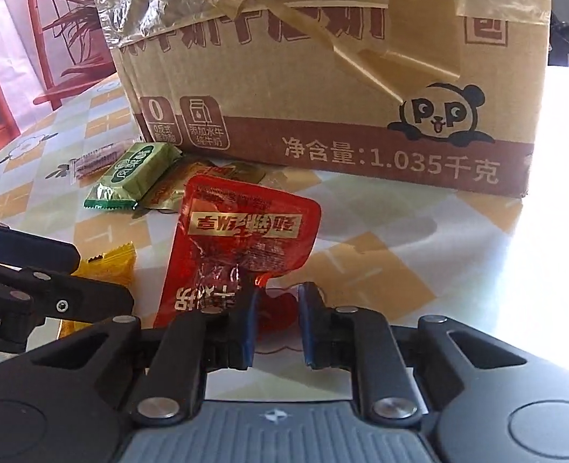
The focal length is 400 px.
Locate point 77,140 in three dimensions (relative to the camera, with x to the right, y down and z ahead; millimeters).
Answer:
(-225, -96, 388)

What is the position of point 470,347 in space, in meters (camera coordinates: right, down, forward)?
(0.040, 0.026, 0.079)

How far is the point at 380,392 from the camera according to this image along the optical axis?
0.209 feet

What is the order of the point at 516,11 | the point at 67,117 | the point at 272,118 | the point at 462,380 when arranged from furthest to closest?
the point at 67,117 > the point at 272,118 > the point at 516,11 > the point at 462,380

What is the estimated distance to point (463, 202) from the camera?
0.657 ft

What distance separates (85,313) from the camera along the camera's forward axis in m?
0.140

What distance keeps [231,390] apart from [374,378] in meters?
0.101

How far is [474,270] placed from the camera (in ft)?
0.558

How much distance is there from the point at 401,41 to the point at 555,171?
11.9 cm

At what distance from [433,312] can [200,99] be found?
0.195 metres

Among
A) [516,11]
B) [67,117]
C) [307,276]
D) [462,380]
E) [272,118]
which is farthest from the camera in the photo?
[67,117]

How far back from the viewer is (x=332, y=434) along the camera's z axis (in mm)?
54

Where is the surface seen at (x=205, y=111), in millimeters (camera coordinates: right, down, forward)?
(-54, -80, 259)

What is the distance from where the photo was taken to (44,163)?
36.0 centimetres

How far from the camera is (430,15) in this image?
152 millimetres

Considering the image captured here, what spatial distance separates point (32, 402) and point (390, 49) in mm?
191

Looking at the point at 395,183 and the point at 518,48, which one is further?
the point at 395,183

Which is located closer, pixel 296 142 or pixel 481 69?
pixel 481 69

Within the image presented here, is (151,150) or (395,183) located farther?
(151,150)

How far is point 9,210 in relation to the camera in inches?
12.00

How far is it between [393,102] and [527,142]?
73 mm

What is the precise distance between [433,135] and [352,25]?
0.070 m

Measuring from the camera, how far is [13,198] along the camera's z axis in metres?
0.318
